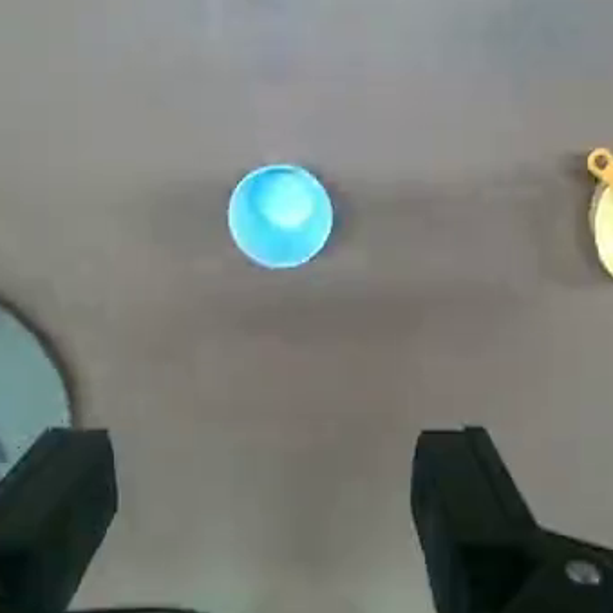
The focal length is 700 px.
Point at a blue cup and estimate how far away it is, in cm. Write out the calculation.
Position in the image: (279, 207)
Opposite edges: (228, 216), (331, 216)
Size in pixels = 331 - 228 = 103 px
Real size ≈ 8.2 cm
Distance from the camera = focal length * real size / size in pixels = 700 * 8.2 / 103 = 55.7 cm
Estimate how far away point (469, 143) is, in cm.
58.5
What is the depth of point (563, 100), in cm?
57.5
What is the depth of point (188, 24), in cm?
56.9
